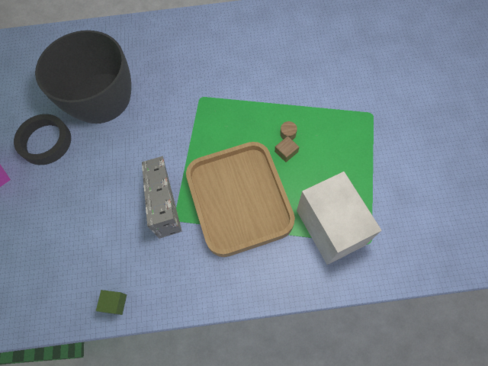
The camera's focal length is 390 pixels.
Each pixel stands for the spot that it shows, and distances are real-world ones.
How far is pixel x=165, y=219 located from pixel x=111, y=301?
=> 15.6 cm
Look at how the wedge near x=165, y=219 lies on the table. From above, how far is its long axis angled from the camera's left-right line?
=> 73°
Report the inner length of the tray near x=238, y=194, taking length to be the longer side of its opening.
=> 17.1 cm
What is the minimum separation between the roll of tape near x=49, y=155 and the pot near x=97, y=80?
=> 1.8 cm
